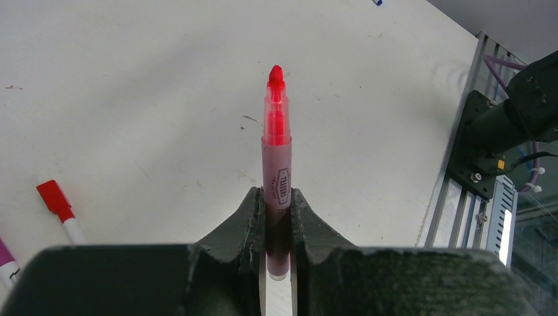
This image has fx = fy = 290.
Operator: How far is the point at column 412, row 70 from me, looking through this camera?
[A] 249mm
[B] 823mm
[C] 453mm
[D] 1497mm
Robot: [C]
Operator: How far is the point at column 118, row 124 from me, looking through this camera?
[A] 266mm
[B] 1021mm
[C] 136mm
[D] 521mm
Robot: [A]
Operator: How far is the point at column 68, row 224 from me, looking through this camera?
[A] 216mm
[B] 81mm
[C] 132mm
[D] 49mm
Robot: [A]
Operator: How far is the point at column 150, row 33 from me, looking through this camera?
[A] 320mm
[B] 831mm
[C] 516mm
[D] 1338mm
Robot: [A]
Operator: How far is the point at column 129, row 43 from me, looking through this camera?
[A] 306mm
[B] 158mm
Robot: [A]
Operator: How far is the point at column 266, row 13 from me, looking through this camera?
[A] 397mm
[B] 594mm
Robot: [A]
